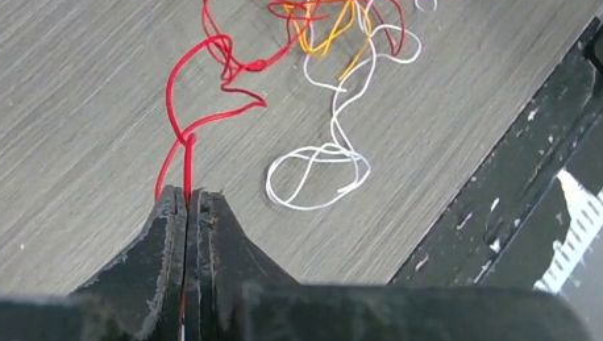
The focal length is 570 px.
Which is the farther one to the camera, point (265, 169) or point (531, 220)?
point (531, 220)

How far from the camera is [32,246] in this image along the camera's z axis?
355 mm

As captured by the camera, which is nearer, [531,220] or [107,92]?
[107,92]

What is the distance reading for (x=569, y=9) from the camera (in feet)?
1.902

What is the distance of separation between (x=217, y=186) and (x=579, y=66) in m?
0.377

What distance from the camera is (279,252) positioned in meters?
0.433

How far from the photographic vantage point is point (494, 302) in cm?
3.7

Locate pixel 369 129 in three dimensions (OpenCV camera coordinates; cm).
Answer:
(5.2, -3.4, 47.4)

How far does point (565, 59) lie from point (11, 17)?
49.1 cm

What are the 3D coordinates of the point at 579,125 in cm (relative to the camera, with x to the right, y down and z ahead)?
(25.2, -4.3, 57.1)

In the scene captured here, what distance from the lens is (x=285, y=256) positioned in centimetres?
43.5

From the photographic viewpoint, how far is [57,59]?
0.368 metres

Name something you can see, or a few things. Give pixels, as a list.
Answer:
- red cable (177,108)

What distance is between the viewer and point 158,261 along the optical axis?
0.092 metres

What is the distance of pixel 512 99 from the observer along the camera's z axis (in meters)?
0.541

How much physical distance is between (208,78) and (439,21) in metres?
0.218

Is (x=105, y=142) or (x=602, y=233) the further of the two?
(x=602, y=233)

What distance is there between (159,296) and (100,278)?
1.3 centimetres
